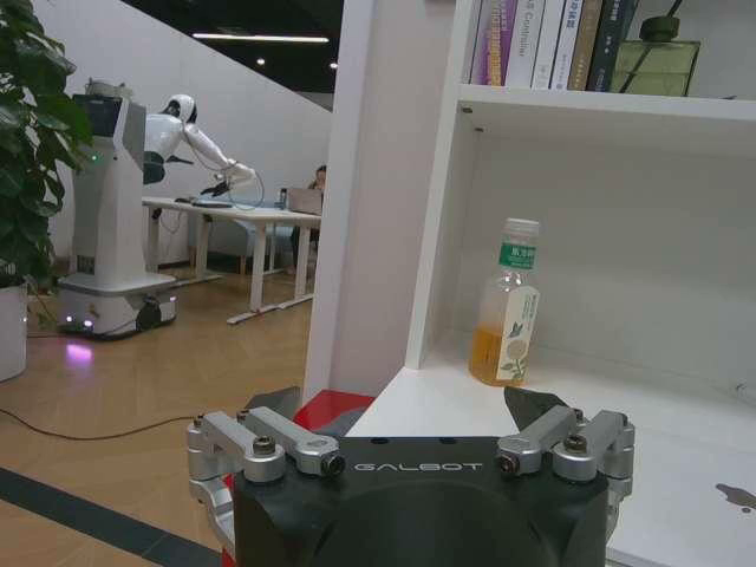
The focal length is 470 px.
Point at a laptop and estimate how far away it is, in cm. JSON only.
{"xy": [302, 200], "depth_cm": 442.7}
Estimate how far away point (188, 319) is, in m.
3.10
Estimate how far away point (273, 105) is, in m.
5.64
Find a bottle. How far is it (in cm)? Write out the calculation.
Location: (510, 295)
Opposite edges: (493, 385), (524, 220)
Span in pixels = √((524 - 493)² + (385 - 220)²) = 168 px
True span ≈ 20.1 cm
Distance from the camera = focal length · true span / span in pixels = 470 · 20.1 / 168 = 56.2 cm
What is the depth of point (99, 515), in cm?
128.5
